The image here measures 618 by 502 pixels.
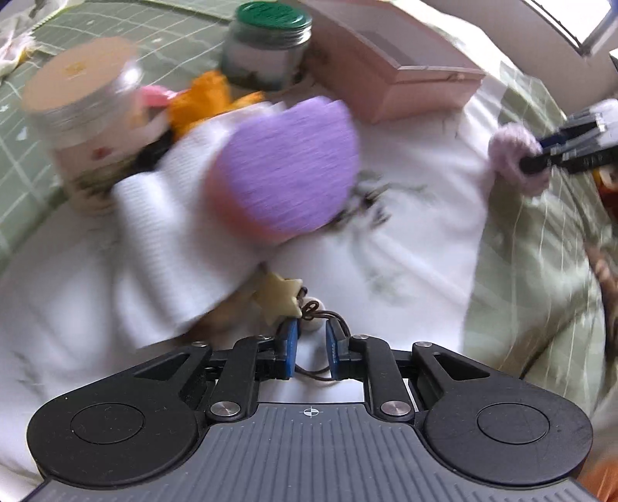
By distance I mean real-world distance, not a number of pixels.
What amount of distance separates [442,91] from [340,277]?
0.230m

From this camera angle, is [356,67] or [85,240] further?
[356,67]

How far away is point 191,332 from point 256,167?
0.096 meters

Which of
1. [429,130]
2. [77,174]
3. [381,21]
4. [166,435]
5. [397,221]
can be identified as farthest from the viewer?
[381,21]

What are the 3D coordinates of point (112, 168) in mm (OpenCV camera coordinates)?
(-112, -49, 130)

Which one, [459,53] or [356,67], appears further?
[459,53]

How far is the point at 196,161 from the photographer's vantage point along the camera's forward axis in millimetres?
153

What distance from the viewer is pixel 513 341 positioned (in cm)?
20.2

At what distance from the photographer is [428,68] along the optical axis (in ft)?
0.665

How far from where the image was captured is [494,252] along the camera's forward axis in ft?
0.770

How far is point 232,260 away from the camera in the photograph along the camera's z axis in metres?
0.144

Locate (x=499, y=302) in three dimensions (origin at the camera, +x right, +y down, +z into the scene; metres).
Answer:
(0.167, 0.042, 0.214)

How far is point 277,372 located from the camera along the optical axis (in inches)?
3.74

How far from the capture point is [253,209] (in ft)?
0.431

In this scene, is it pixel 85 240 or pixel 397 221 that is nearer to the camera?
pixel 85 240

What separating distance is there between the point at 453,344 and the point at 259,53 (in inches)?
10.86

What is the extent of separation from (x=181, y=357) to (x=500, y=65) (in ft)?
2.766

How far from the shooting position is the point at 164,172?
0.490 feet

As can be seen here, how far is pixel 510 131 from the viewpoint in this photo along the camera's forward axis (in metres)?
0.241

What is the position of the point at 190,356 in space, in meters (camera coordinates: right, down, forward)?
(-0.038, 0.032, 0.082)

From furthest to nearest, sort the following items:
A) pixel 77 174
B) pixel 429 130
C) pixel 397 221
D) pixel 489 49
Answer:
pixel 489 49 > pixel 429 130 > pixel 397 221 > pixel 77 174

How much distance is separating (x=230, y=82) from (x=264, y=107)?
0.089 meters

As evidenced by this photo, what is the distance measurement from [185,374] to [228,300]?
88 millimetres
